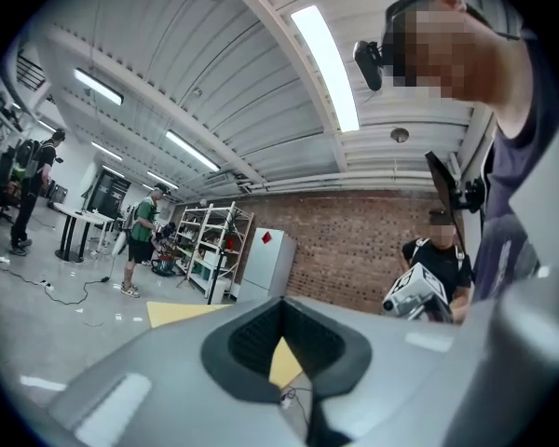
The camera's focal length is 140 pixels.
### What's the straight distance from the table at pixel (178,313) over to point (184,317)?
0.04 m.

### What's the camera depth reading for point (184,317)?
0.49 m.

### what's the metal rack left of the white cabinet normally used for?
storing things on shelves

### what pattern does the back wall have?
brick pattern

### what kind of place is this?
an indoor workshop or lab

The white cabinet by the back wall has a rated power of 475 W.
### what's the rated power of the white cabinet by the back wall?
The white cabinet is rated at 475 W.

